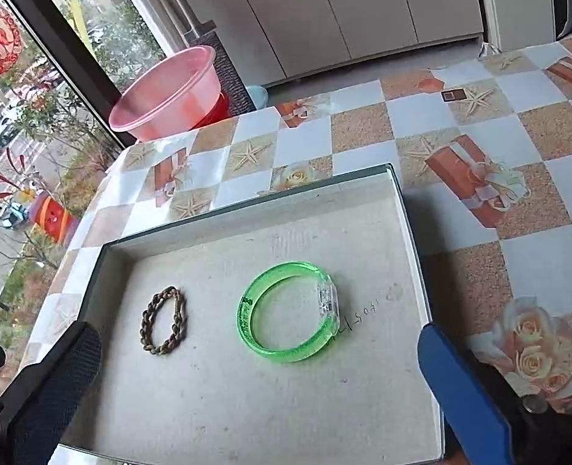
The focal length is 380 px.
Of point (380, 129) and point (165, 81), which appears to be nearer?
point (380, 129)

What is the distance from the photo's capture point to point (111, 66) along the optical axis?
1174 millimetres

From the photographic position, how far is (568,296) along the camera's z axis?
0.19 meters

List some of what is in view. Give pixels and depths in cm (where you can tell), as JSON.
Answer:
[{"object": "tray floor", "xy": [268, 400], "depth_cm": 23.3}, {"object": "braided bracelet", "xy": [164, 320]}, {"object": "small handwriting", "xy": [360, 311], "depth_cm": 25.0}]

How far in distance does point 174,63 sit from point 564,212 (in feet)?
3.98

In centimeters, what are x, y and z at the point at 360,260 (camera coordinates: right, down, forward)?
(5.5, 2.1, 27.5)

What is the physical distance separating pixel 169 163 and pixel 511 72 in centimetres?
43.5

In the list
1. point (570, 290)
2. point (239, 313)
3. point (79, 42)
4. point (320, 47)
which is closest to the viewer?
point (570, 290)

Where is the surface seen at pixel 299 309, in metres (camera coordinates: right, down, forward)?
(0.010, 0.056, 0.269)

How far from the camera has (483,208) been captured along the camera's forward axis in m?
0.26

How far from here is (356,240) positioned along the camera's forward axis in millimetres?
288

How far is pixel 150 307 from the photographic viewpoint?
1.036ft

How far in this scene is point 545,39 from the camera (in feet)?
3.41

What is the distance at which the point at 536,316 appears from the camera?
19.8 centimetres

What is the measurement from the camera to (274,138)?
41.7cm

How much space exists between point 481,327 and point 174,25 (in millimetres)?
1530

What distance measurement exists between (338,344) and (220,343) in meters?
0.09
